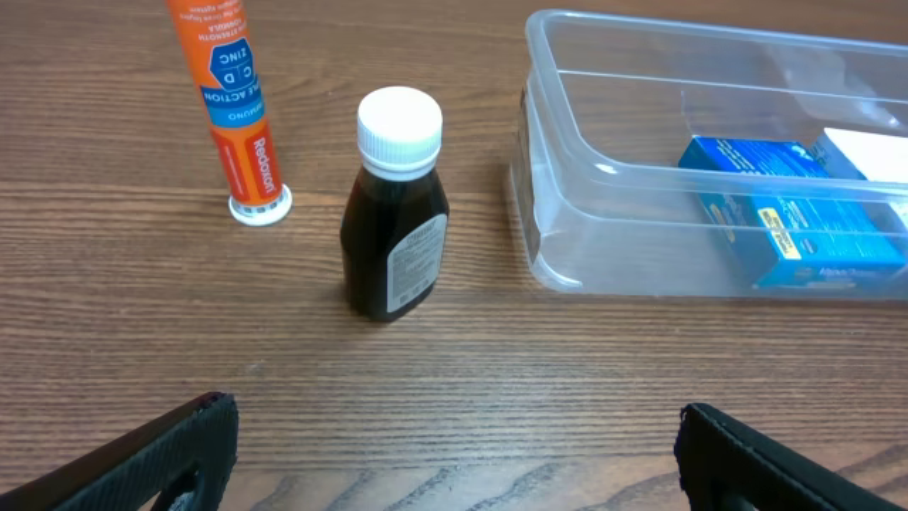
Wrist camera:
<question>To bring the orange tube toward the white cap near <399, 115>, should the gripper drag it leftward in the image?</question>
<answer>No</answer>
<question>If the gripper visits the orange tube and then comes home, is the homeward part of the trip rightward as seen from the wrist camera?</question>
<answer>Yes</answer>
